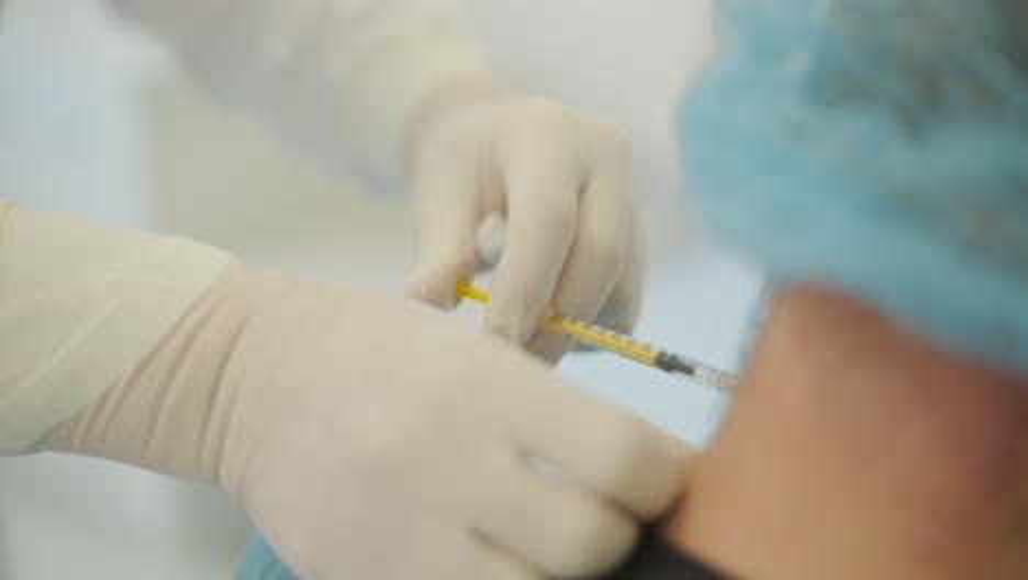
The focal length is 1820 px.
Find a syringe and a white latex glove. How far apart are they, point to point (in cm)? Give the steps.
Syringe: at (622, 346), depth ≈ 60.3 cm
White latex glove: at (534, 207), depth ≈ 63.7 cm
Gap across the image ≈ 5.5 cm
Depth gap = 63.7 − 60.3 = 3.4 cm
Total distance = √(gap across the image² + depth gap²) = √(5.5² + 3.4²) = 6.5 cm
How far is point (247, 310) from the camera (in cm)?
56.4
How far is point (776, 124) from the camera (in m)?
0.44
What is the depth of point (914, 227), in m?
0.43
